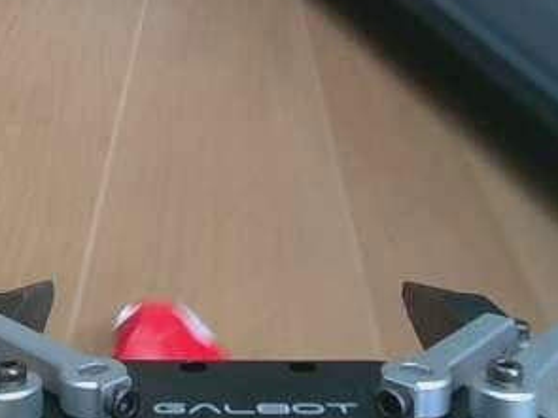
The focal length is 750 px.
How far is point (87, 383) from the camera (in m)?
0.123
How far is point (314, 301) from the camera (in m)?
0.345
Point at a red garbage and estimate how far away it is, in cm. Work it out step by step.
Location: (165, 331)
Opposite edges: (112, 331), (212, 331)
Apparent size = 212 − 112 = 100 px
Physical size ≈ 3.2 cm
Distance from the camera = focal length × physical size / apparent size = 750 × 3.2 / 100 = 24.0 cm
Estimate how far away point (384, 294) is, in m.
0.378
